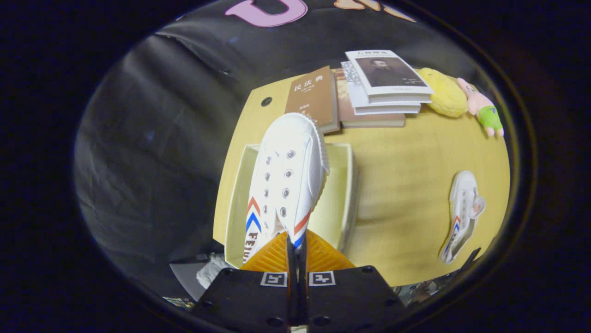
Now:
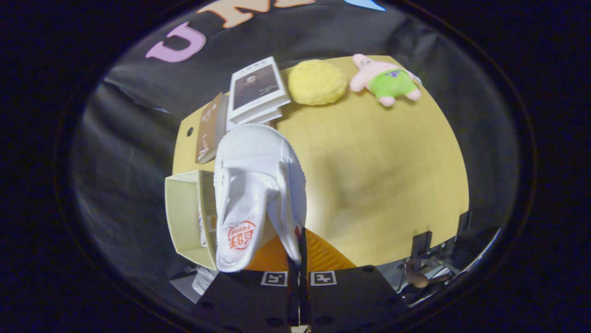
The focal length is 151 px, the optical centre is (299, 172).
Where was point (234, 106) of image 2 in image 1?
[371, 83]
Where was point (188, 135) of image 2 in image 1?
[263, 105]
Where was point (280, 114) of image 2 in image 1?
[417, 110]
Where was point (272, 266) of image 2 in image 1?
on the gripper
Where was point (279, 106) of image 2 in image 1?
[421, 102]
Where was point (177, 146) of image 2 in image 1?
[243, 115]
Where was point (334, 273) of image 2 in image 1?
on the gripper
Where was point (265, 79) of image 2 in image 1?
[401, 70]
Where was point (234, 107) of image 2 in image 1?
[372, 84]
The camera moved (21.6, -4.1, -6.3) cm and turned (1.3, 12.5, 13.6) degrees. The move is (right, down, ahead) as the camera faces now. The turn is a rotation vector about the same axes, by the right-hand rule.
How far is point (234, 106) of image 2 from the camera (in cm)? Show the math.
Match in image 1: (371, 83)
Lens distortion: too large to triangulate
Depth by eye ≈ 33.5 cm
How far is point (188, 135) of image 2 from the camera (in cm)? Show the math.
Match in image 1: (263, 105)
Lens distortion: too large to triangulate
Depth by eye ≈ 58.9 cm
